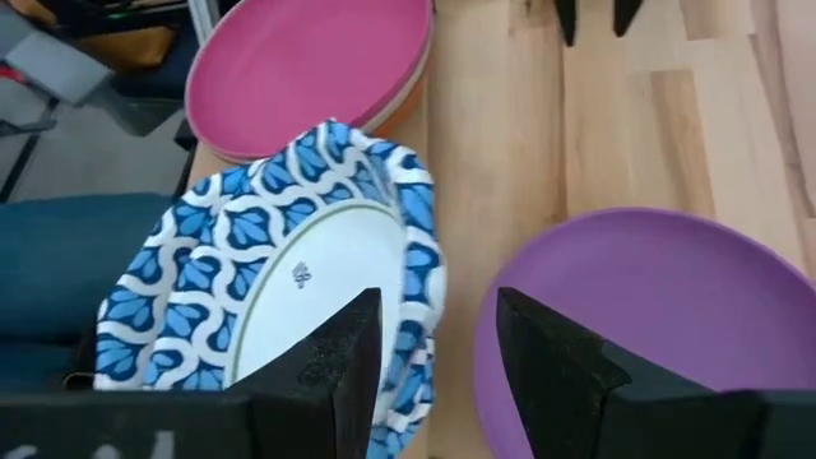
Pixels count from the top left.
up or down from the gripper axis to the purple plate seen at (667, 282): down
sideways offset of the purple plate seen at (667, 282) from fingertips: 15.4 cm right
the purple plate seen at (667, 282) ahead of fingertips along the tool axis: 13.4 cm
